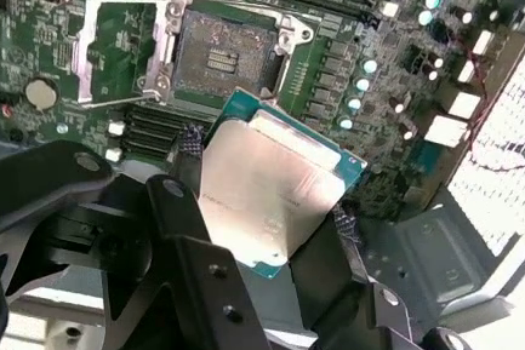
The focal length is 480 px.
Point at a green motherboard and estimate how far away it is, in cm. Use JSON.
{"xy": [130, 36], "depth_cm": 30.3}
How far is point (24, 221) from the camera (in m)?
0.084
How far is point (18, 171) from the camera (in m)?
0.090
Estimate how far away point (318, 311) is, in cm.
13.4
